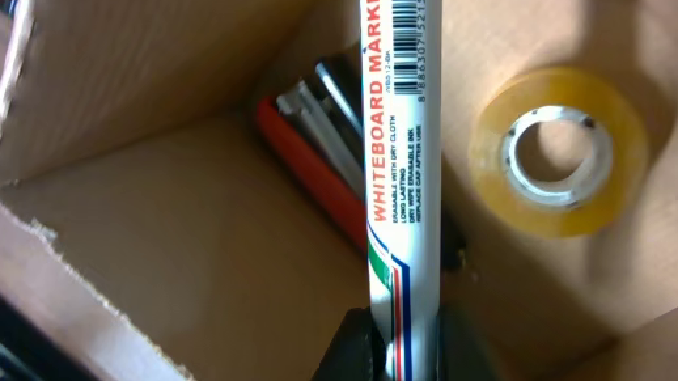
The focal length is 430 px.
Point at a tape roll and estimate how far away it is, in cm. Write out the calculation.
Location: (562, 208)
Edge pixels: (503, 219), (614, 89)
Size in pixels = √((614 - 503)² + (219 - 89)²) = 171 px
True size ≈ 5.6 cm
Distance = focal length × true size / size in pixels = 430 × 5.6 / 171 = 14.1 cm
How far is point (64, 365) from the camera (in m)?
0.317
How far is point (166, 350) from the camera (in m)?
0.105
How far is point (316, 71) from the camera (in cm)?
16.0
